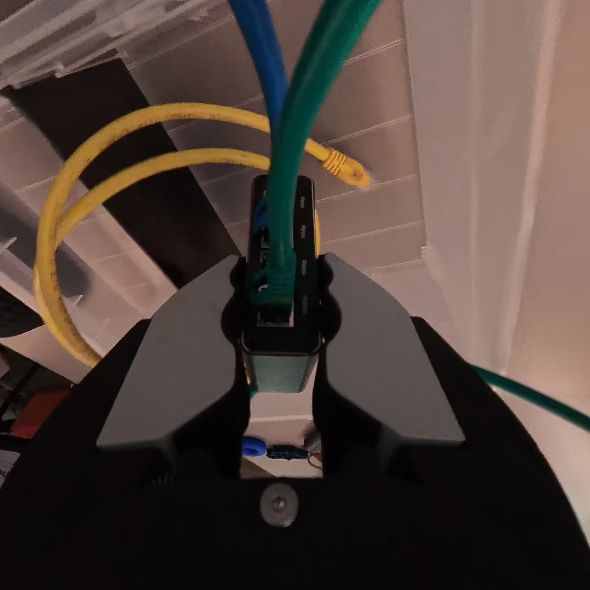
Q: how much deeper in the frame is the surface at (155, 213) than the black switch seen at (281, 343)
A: It's 5.0cm farther away.
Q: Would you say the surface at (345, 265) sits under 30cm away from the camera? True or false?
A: True
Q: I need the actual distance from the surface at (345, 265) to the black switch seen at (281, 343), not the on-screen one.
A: Just about 3.8cm.
